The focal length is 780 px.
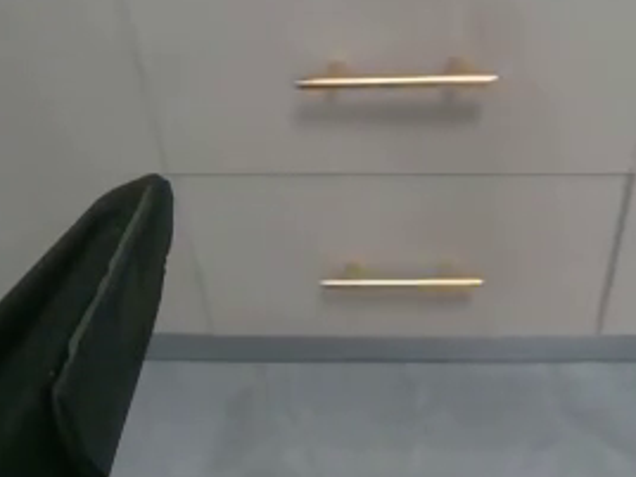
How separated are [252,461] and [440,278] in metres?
0.27

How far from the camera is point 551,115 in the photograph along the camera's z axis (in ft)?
2.15

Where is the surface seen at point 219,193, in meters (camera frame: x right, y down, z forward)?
(-0.091, -0.043, 0.754)

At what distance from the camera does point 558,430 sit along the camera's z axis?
0.82 meters

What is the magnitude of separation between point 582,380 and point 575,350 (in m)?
0.04

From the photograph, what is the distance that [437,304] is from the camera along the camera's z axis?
85.5 centimetres

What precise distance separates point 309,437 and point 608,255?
0.37 meters

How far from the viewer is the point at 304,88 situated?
2.148 feet

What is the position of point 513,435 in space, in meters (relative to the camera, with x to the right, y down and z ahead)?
(0.213, 0.213, 0.823)

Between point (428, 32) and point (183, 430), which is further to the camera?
point (183, 430)

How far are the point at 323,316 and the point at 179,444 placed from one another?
0.20 metres

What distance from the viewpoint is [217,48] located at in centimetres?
63.9

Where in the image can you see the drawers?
[399,43]

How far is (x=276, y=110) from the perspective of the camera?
0.68m

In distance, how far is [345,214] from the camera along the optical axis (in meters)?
0.76

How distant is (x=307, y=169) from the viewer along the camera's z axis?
723 mm
